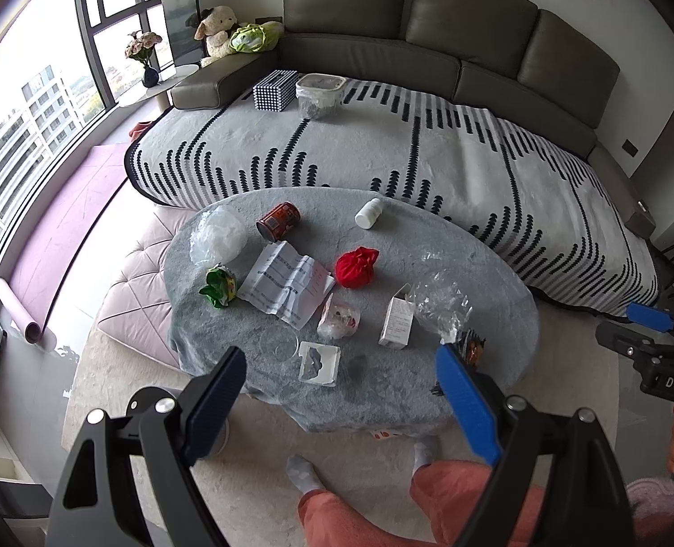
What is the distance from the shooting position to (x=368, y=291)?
585 millimetres

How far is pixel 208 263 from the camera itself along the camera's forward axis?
548mm

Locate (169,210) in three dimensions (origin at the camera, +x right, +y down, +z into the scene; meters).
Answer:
(-0.770, -0.291, 1.068)

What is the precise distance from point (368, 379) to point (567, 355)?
1.13 metres

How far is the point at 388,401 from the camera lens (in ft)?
1.56

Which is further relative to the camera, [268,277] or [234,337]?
[268,277]

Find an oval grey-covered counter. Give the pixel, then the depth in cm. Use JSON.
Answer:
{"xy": [473, 255], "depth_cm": 64.8}

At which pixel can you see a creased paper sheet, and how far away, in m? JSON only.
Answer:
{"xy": [287, 284], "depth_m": 0.575}

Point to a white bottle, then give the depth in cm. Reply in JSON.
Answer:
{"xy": [368, 213], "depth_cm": 63.7}

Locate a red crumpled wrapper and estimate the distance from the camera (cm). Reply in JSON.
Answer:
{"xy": [356, 267], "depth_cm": 54.7}

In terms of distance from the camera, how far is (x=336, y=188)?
728mm

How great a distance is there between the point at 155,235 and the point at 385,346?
1056 mm

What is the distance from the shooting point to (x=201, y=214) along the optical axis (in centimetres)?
66.6

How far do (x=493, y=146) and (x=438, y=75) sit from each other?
1.604 ft

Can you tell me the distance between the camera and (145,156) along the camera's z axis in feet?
2.70

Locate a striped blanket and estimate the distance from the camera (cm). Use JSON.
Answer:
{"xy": [406, 147], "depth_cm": 80.6}

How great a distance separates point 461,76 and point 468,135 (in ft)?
1.36

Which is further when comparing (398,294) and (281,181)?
(281,181)

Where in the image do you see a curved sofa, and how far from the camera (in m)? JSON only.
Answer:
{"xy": [451, 67], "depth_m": 0.956}

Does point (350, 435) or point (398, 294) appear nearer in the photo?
point (398, 294)

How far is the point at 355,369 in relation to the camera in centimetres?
50.5

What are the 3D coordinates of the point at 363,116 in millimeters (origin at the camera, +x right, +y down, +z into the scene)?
(93, -566, 874)

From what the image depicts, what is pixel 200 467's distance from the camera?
0.68 metres
